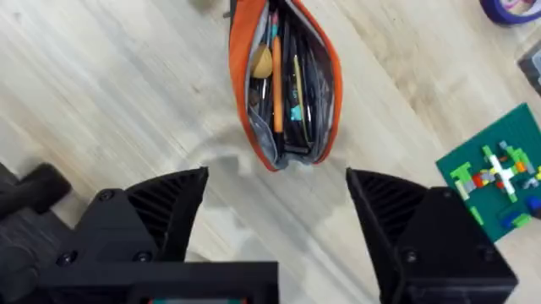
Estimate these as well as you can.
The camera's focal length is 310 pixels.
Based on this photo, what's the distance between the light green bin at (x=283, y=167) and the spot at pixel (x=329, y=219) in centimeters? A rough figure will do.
This photo doesn't show any light green bin.
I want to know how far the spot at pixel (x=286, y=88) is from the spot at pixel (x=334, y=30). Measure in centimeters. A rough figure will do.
11 centimetres
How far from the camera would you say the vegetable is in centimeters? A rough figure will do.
I can't find the vegetable in this picture.
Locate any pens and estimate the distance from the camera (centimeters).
(x=276, y=81), 37 centimetres
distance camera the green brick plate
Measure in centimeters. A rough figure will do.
44 centimetres
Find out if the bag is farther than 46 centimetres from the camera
nope
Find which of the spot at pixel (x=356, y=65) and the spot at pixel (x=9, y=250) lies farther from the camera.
the spot at pixel (x=9, y=250)
